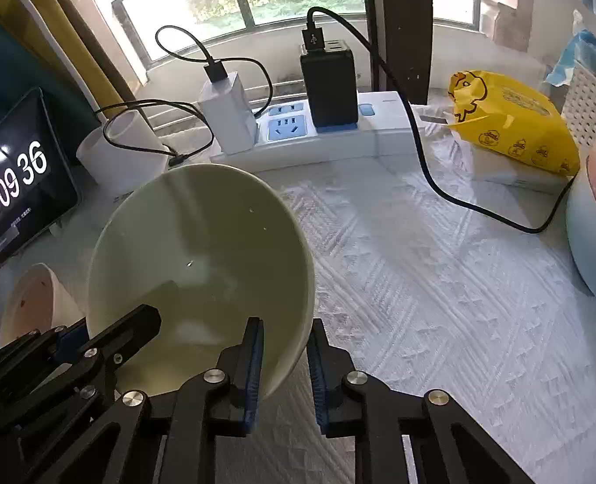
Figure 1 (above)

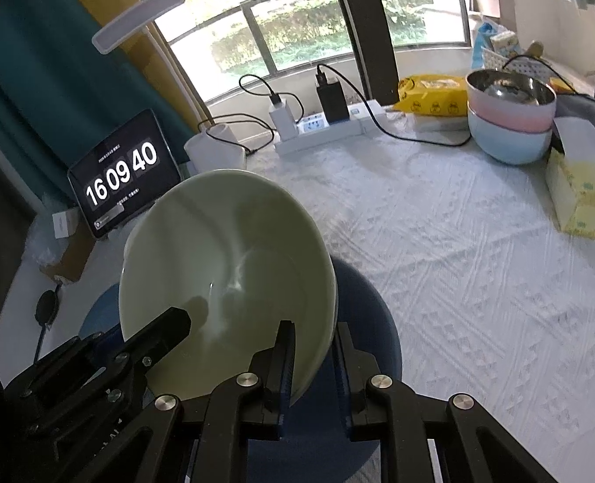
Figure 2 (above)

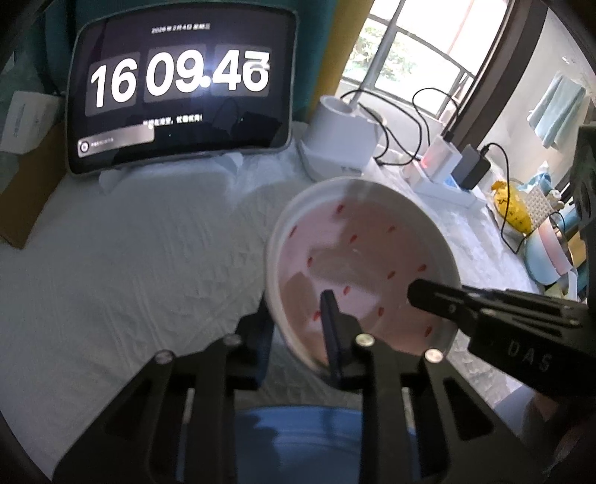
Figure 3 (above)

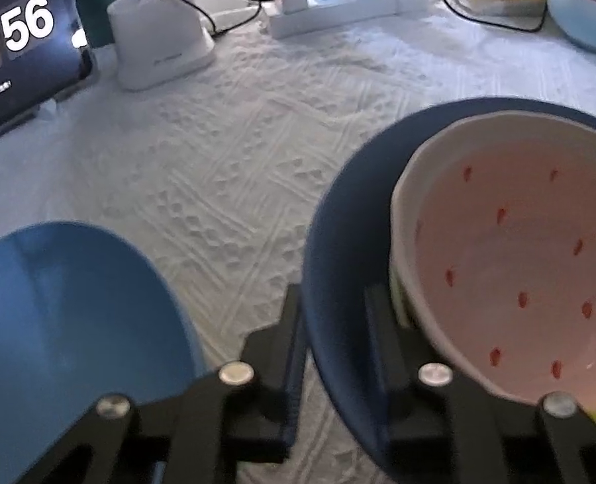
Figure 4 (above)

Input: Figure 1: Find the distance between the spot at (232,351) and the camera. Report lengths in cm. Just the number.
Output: 9.2
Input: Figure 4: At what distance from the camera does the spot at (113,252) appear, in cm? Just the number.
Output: 18.3
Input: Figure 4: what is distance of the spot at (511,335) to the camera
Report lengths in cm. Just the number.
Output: 13.9
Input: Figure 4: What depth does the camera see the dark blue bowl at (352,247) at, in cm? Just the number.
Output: 12.7
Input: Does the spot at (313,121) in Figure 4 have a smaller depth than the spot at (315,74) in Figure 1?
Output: No.
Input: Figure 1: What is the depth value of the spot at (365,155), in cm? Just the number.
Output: 21.7
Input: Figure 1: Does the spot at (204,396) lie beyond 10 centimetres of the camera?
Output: No.
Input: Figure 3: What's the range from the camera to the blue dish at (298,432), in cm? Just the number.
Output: 9.0
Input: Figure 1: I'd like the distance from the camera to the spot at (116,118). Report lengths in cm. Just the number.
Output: 21.6
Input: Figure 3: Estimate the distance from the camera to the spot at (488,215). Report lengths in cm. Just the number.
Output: 32.8
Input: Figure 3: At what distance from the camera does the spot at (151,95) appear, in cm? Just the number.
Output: 15.0
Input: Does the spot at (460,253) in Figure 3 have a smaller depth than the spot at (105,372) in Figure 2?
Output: No.
